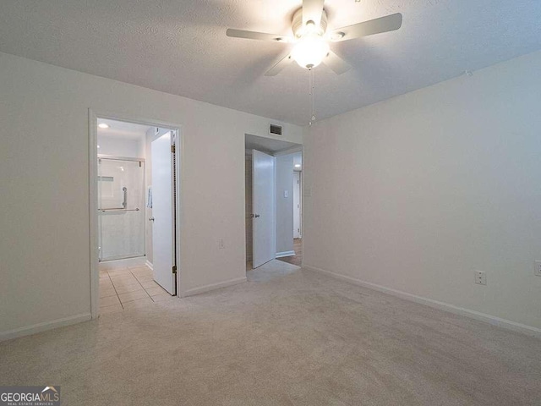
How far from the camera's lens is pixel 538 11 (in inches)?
59.2

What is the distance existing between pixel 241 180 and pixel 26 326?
97.5 inches

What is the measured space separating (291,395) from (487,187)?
7.81 ft

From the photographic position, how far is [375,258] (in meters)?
2.98

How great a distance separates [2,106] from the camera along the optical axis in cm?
189

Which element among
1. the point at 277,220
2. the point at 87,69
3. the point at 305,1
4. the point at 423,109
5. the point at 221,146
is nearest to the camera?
the point at 305,1

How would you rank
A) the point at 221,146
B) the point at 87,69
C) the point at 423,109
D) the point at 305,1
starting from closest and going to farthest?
1. the point at 305,1
2. the point at 87,69
3. the point at 423,109
4. the point at 221,146

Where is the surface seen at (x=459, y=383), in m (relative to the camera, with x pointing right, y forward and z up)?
(1.15, 1.45, -1.10)

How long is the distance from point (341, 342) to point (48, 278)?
2521 mm

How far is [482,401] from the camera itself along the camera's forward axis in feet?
4.33

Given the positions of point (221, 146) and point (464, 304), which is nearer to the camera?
point (464, 304)

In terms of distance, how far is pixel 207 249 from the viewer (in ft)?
9.75

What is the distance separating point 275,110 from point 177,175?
1.55 meters

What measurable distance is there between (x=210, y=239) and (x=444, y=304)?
2.65m

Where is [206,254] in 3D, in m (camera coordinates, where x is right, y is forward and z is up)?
(-0.80, 2.97, -0.64)

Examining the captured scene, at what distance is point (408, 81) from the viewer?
7.88 ft

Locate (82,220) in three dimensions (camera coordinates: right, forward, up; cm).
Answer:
(-175, 221, -16)

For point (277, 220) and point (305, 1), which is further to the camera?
point (277, 220)

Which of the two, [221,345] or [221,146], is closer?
[221,345]

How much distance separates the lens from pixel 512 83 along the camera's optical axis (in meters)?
2.03

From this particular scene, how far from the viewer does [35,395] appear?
1.38 m

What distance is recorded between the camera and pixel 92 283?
7.36 ft

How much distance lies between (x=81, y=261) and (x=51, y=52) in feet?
5.81
